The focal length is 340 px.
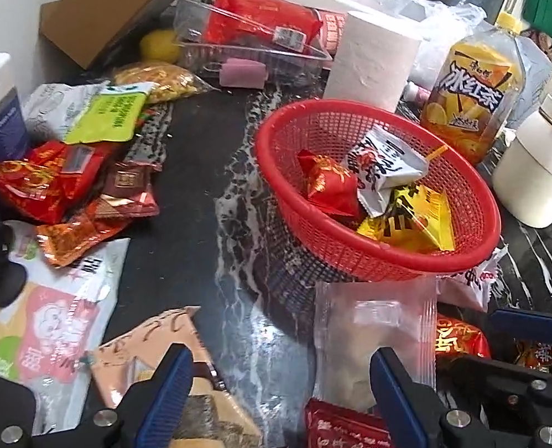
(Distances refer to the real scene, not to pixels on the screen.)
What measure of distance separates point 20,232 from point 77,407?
12.6 centimetres

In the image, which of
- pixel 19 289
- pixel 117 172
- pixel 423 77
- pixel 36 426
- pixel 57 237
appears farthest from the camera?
pixel 423 77

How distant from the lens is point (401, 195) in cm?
22.9

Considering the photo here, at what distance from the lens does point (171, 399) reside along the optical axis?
0.09 meters

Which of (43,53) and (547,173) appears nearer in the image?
(547,173)

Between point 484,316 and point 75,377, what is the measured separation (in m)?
0.27

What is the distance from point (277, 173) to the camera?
184 millimetres

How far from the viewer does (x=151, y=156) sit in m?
0.27

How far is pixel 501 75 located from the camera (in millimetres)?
281

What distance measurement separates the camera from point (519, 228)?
31.0 cm

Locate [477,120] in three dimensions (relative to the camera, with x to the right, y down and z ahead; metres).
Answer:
(0.227, -0.125, 0.326)

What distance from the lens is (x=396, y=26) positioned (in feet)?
0.91

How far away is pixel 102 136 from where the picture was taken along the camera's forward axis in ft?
0.72

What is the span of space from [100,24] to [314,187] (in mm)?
318

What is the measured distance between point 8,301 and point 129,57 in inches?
14.14

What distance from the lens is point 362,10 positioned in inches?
13.31

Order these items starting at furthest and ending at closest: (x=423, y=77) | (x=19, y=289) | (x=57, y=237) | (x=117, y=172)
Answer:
(x=423, y=77) → (x=117, y=172) → (x=57, y=237) → (x=19, y=289)

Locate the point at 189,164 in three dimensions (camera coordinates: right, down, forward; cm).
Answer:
(-7.0, -5.0, 27.1)

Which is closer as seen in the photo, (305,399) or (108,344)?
(108,344)

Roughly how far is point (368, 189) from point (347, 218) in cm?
3.2

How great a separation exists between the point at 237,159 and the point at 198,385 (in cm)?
19.8

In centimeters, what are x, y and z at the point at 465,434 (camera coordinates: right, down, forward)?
(4.6, 4.9, 6.0)

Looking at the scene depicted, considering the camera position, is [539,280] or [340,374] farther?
[539,280]
